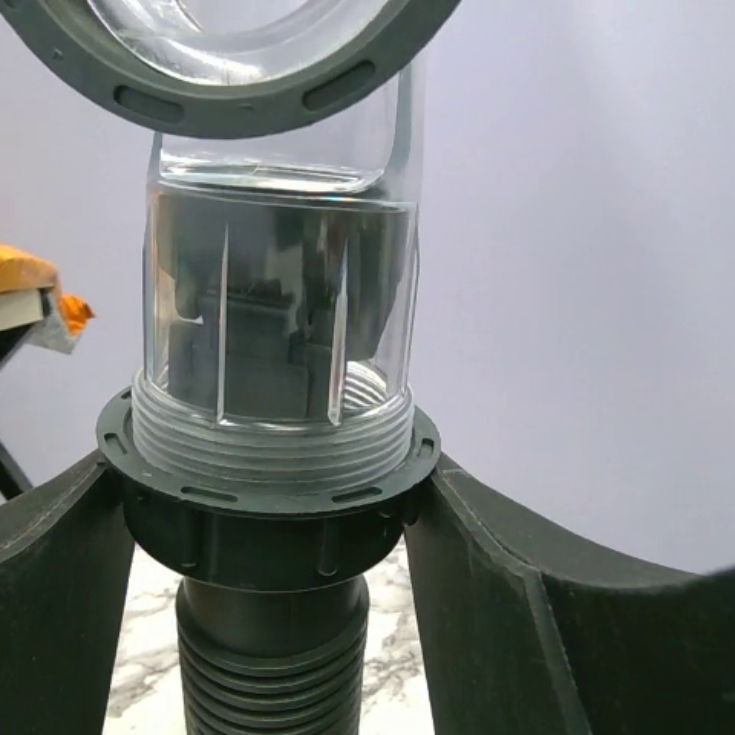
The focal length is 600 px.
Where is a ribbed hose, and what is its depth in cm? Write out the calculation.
Position in the image: (299, 688)
Endpoints: (179, 656), (362, 656)
Span in pixels = 362 - 179 = 183 px
Real span ≈ 3.9 cm
Depth = focal length · real span / span in pixels = 600 · 3.9 / 183 = 12.8 cm
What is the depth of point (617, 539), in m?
0.793
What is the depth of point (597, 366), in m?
0.768
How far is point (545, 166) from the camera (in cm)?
76.5
